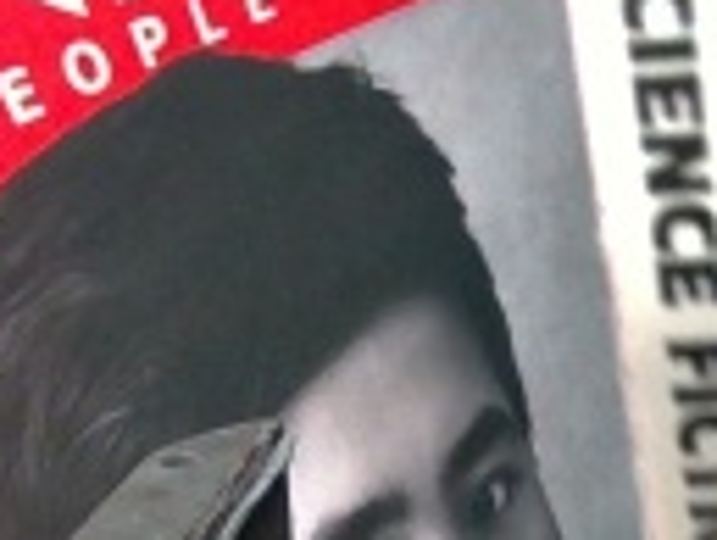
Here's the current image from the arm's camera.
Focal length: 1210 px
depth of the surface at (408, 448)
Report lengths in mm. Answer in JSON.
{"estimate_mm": 188}
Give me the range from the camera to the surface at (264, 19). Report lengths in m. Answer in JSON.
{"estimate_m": 0.175}
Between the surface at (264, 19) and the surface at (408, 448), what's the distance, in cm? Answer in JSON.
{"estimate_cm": 6.6}
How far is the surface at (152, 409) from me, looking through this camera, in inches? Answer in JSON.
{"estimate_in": 6.1}
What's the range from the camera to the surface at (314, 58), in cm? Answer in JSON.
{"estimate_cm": 18.0}
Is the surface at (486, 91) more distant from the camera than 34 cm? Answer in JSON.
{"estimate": false}
